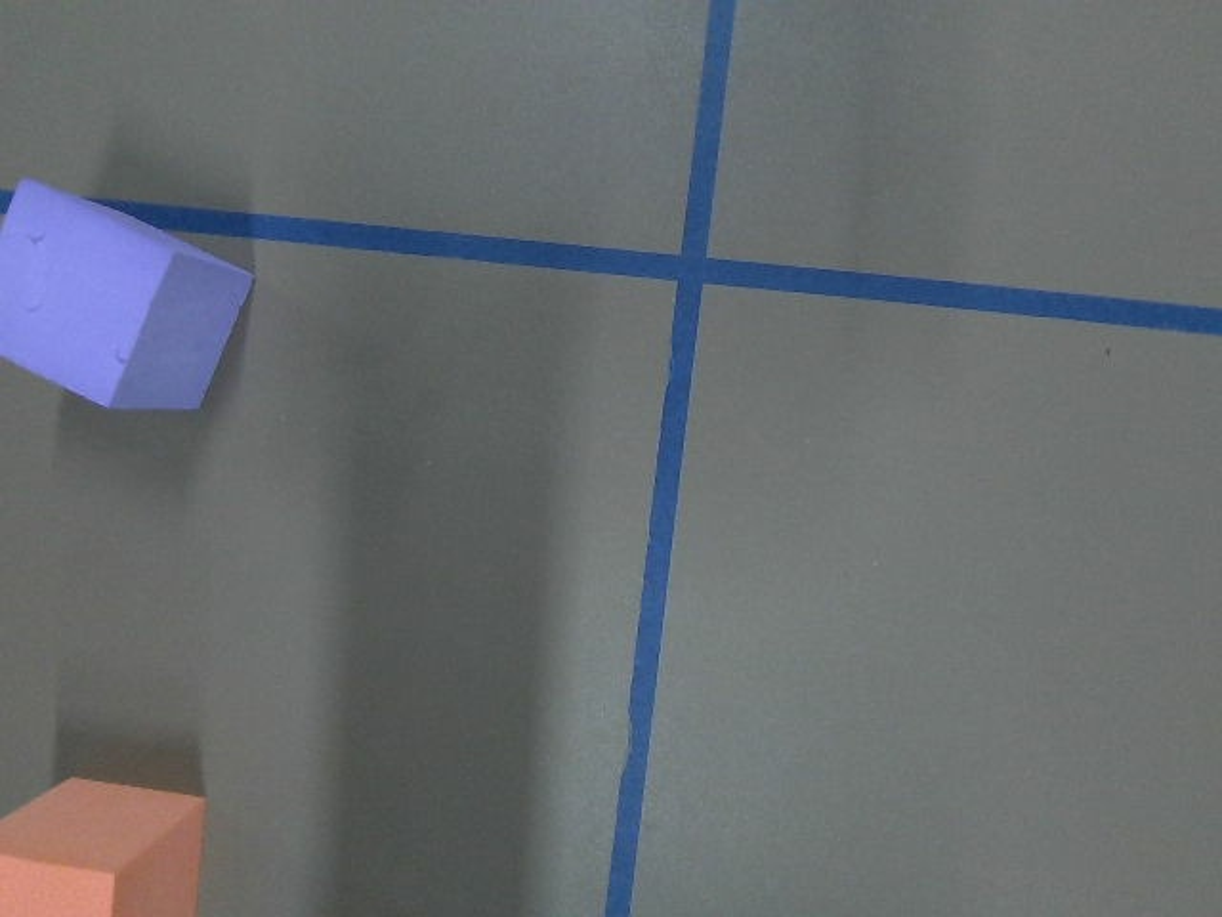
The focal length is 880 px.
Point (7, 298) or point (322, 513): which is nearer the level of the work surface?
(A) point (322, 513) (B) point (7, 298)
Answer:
(A) point (322, 513)
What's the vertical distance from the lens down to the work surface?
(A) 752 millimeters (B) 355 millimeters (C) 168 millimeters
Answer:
(B) 355 millimeters
